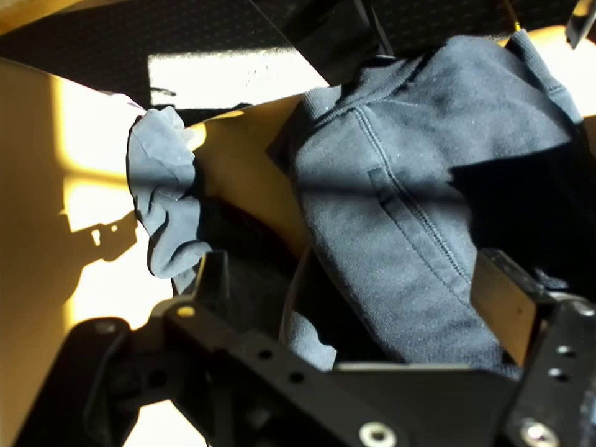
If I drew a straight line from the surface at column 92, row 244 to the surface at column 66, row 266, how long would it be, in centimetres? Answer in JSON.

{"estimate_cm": 3.8}

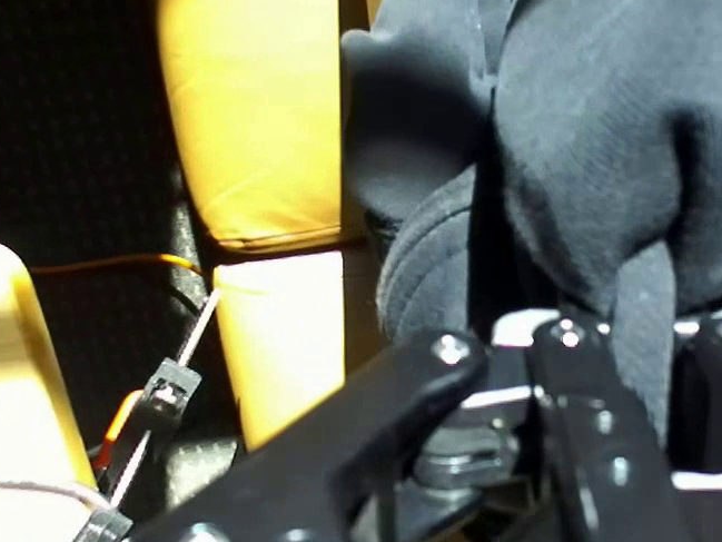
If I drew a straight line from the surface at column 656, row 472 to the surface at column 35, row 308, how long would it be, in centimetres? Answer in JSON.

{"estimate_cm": 35.0}

